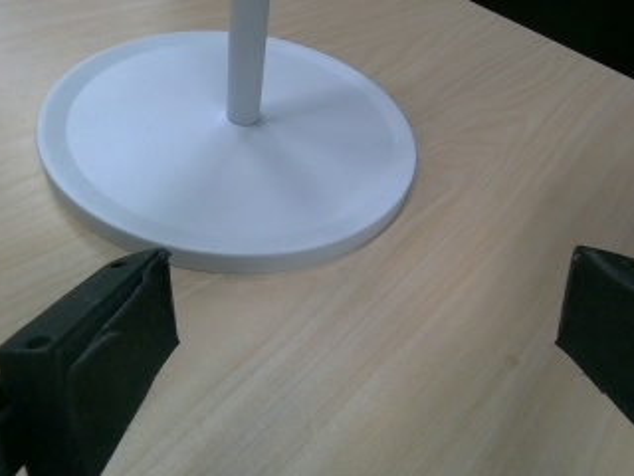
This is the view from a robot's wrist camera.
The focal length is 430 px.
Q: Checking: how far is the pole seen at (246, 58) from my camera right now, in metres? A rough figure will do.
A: 0.22 metres
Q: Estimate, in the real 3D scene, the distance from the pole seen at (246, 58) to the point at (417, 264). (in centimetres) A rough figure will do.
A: 13 centimetres
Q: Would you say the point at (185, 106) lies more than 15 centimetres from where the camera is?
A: yes
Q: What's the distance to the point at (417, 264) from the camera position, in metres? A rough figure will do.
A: 0.21 metres
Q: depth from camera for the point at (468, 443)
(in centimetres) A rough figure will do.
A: 16 centimetres
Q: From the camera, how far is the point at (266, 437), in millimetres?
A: 150 millimetres
